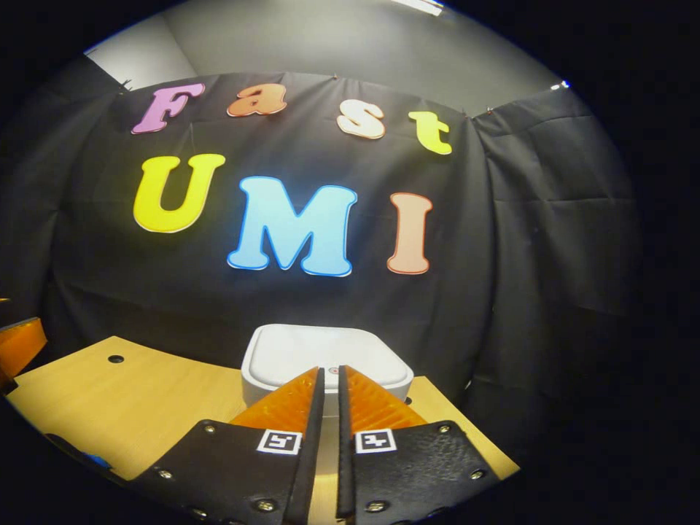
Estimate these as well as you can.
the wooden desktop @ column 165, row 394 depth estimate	32.9 cm.
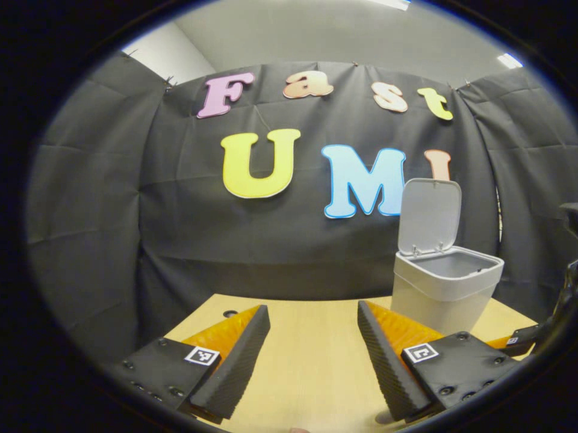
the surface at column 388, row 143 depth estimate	72.1 cm.
